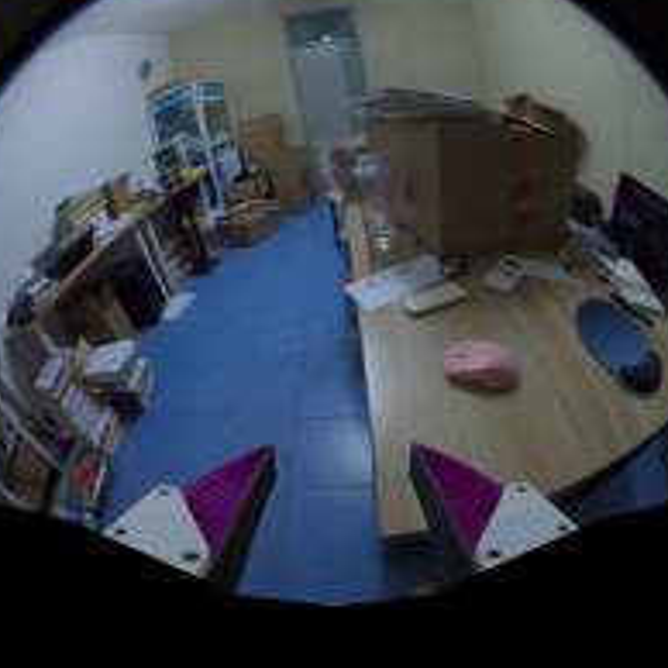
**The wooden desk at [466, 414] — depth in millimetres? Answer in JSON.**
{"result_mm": 344}

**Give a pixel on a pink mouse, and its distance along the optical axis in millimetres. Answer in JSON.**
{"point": [480, 363], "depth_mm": 363}

